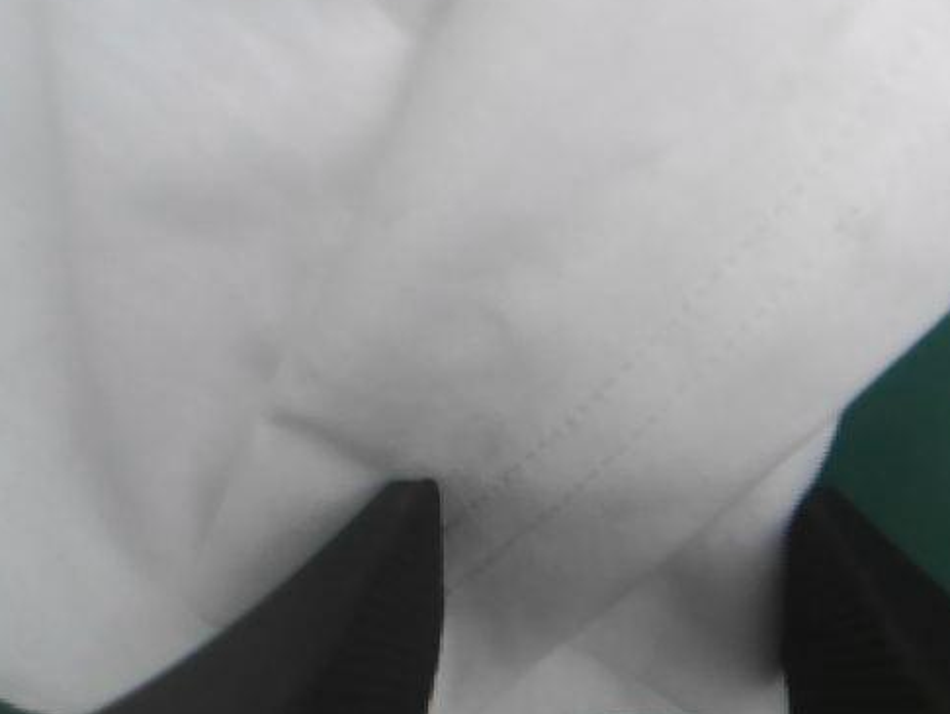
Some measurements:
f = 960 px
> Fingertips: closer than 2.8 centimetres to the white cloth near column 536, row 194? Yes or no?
No.
